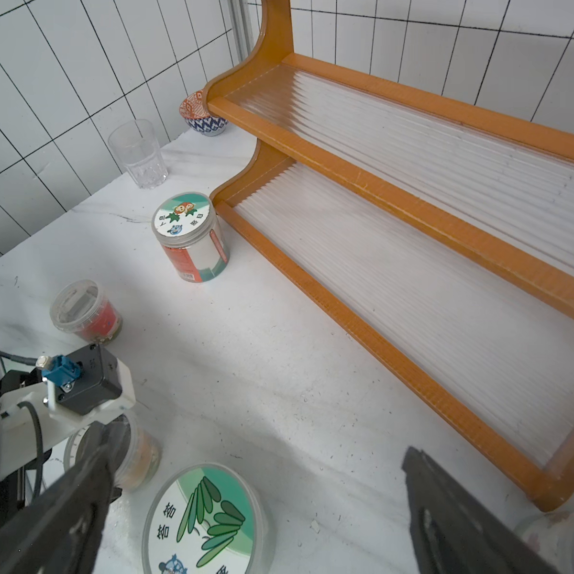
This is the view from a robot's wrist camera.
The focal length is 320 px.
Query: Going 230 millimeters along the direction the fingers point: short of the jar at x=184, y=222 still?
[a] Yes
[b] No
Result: a
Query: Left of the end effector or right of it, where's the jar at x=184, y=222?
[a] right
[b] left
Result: b
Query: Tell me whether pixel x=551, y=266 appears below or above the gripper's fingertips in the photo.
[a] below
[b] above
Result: b
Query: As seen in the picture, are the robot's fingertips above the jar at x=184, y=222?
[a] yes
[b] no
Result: b
